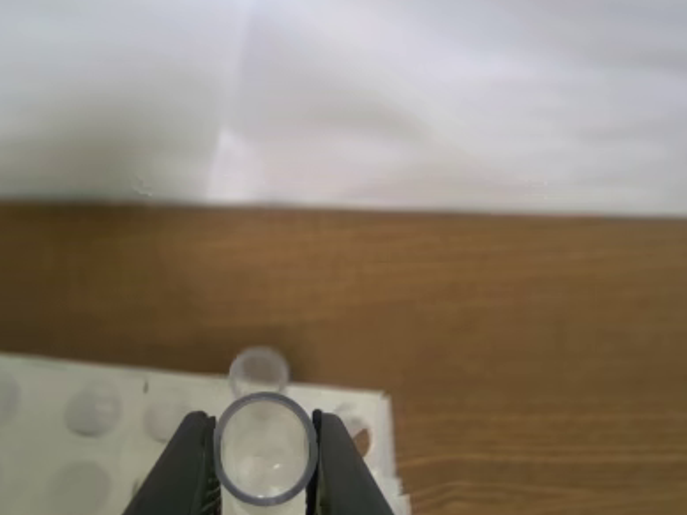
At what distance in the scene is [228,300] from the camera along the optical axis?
1.025ft

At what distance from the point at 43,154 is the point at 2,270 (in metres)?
0.064

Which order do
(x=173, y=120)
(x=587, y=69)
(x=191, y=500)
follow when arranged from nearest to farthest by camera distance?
(x=191, y=500) → (x=173, y=120) → (x=587, y=69)

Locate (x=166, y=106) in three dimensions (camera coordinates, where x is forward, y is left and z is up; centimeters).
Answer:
(27.6, 8.7, 7.4)

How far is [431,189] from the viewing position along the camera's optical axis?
0.378 meters

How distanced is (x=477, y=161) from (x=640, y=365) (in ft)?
0.529

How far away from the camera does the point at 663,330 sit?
0.401 meters

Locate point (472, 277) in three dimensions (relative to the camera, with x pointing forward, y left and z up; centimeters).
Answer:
(37.5, -7.9, -1.3)

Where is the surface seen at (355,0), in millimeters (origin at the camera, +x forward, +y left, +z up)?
(252, -4, 110)

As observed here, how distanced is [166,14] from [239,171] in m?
0.106

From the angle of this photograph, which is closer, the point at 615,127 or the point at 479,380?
the point at 479,380

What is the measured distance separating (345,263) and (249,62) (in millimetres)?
134

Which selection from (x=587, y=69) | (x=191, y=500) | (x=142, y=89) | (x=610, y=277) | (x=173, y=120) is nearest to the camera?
(x=191, y=500)

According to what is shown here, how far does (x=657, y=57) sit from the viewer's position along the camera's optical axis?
31.7 cm

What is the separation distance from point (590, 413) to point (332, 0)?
265 mm

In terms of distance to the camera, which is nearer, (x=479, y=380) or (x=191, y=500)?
(x=191, y=500)

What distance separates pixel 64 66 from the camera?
0.243m

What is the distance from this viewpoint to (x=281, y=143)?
315 mm

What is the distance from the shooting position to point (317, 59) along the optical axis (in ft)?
0.896

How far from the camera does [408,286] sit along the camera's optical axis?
356 mm

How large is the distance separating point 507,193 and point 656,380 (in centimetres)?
14.5

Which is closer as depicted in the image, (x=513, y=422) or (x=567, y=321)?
(x=513, y=422)

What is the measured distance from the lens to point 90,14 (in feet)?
0.745
